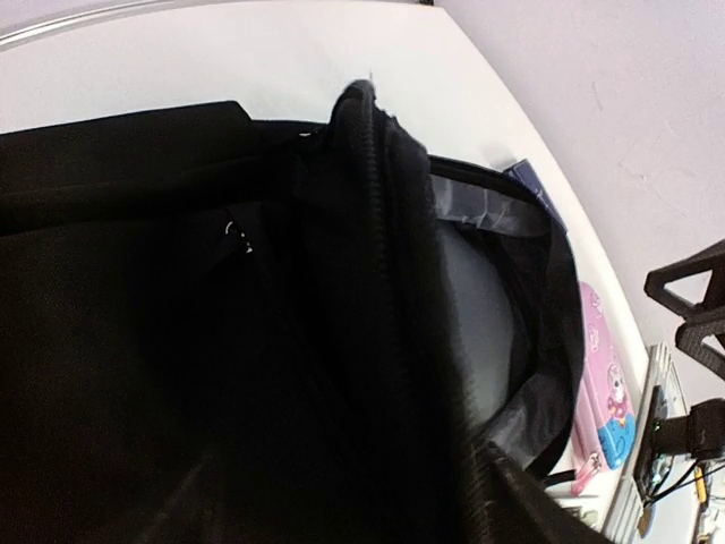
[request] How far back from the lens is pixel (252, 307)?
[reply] around 172 mm
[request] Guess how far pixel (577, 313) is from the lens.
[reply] around 258 mm
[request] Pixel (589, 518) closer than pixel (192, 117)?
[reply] no
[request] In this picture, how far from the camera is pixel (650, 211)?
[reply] around 475 mm
